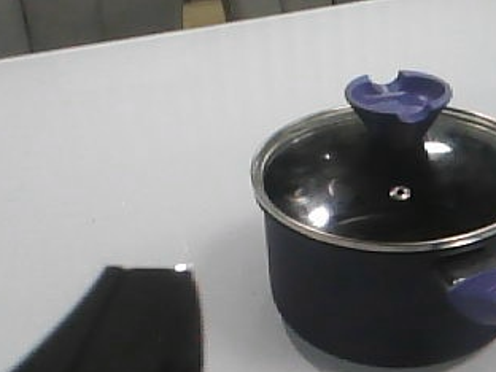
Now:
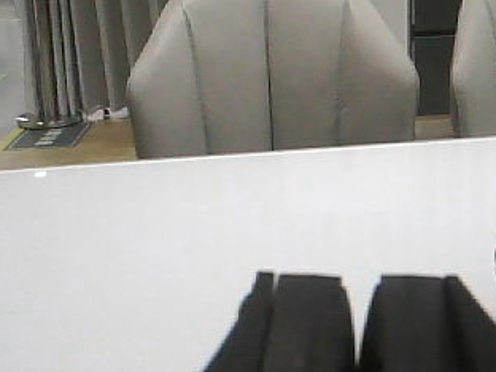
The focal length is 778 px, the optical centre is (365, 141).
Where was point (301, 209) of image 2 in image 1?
[64, 120]
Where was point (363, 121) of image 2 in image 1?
[126, 2]
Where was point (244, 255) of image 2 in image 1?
[5, 180]
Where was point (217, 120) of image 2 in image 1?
out of view
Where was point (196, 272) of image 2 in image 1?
out of view
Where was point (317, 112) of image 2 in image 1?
out of view
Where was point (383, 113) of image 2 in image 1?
out of view
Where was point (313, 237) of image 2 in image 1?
[80, 151]
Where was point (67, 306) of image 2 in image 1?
out of view
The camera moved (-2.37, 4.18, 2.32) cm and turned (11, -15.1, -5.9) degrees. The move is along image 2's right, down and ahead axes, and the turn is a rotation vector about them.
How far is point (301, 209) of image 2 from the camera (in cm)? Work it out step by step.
Same point in image 1: (64, 120)
Lens distortion: small
Corrected for the turn = (64, 120) rotated by (-11, 15.1, 5.9) degrees = (277, 249)
Shift in y = 249 - 209 = 40 px
Pixels from centre = 249 - 141 = 108 px
Depth = (focal length * move down - pixels from centre * move ahead) / shift = (778 * 4.18 - 108 * 2.32) / 40 = (3252.04 - 250.56) / 40 = 3001.48 / 40 = 75.0 cm
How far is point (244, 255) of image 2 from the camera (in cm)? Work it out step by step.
Same point in image 1: (5, 180)
Lens distortion: small
Corrected for the turn = (5, 180) rotated by (-11, 15.1, 5.9) degrees = (217, 299)
Shift in y = 299 - 255 = 44 px
Pixels from centre = 299 - 141 = 158 px
Depth = (focal length * move down - pixels from centre * move ahead) / shift = (778 * 4.18 - 158 * 2.32) / 44 = (3252.04 - 366.56) / 44 = 2885.48 / 44 = 65.6 cm
